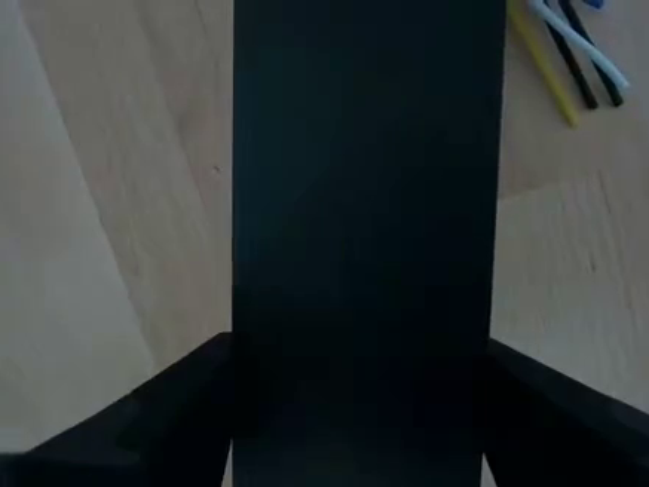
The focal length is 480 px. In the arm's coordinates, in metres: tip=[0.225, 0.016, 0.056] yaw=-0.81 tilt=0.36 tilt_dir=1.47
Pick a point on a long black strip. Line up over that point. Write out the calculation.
Long black strip: at (367, 76)
Going straight down, the gripper lands at: (357, 351)
Gap right in the image ≈ 0.004 m
Gap up in the image ≈ 0.055 m
Image right, in the arm's axes = (cos(yaw), sin(yaw)) = (cos(-0.81), sin(-0.81)) = (0.689, -0.724)
Image up, in the arm's axes = (-sin(yaw), cos(yaw)) = (0.724, 0.689)
Move = gap right * image right + gap up * image up = 0.004 * (0.689, -0.724) + 0.055 * (0.724, 0.689) = (0.043, 0.035) m
New position = tip + move = (0.225, 0.016) + (0.043, 0.035) = (0.268, 0.051) m
Distance to move = sqrt(0.043^2 + 0.035^2) = 0.055 m
Already lined up (within 0.02 m)? 0.055 >= 0.02, so no
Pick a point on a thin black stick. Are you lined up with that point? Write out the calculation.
Thin black stick: at (611, 89)
Going straight down, the gripper lands at: (357, 351)
Gap right in the image ≈ 0.066 m
Gap up in the image ≈ 0.070 m
Image right, in the arm's axes = (cos(yaw), sin(yaw)) = (cos(-0.81), sin(-0.81)) = (0.689, -0.724)
Image up, in the arm's axes = (-sin(yaw), cos(yaw)) = (0.724, 0.689)
Move = gap right * image right + gap up * image up = 0.066 * (0.689, -0.724) + 0.070 * (0.724, 0.689) = (0.096, 0.000) m
New position = tip + move = (0.225, 0.016) + (0.096, 0.000) = (0.321, 0.016) m
Distance to move = sqrt(0.096^2 + 0.000^2) = 0.096 m
Lined up (within 0.02 m)? 0.096 >= 0.02, so no
